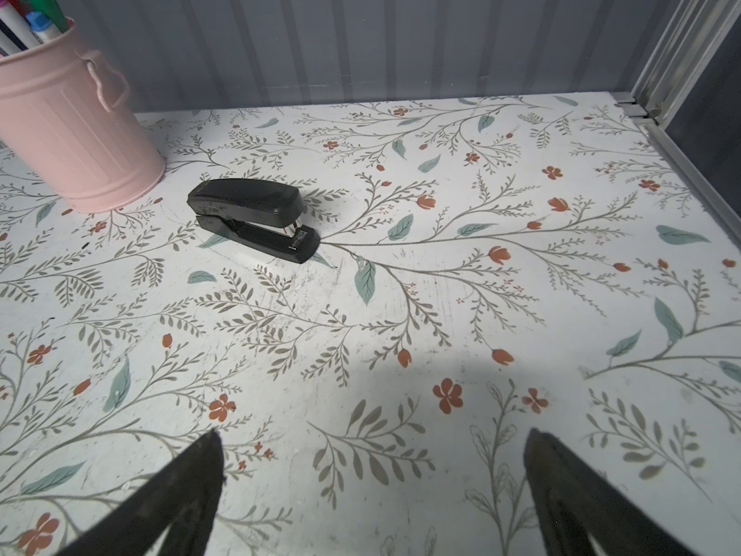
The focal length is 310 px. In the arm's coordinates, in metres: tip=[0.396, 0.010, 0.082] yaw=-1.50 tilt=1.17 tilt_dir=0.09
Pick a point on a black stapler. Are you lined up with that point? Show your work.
Black stapler: at (256, 216)
Where the gripper would land, going straight down: (387, 490)
Error right in the picture ≈ -0.093 m
Error up in the picture ≈ 0.151 m
Picture right, in the arm's axes = (cos(yaw), sin(yaw)) = (cos(-1.50), sin(-1.50)) = (0.071, -0.997)
Picture up, in the arm's axes = (-sin(yaw), cos(yaw)) = (0.997, 0.071)
Move = error right × picture right + error up × picture up = -0.093 × (0.071, -0.997) + 0.151 × (0.997, 0.071) = (0.144, 0.103) m
Goal = tip + move = (0.396, 0.010) + (0.144, 0.103) = (0.540, 0.113) m
Length of the move = √(0.144² + 0.103²) = 0.177 m
Lined up (within 0.02 m)? 0.177 ≥ 0.02, so no
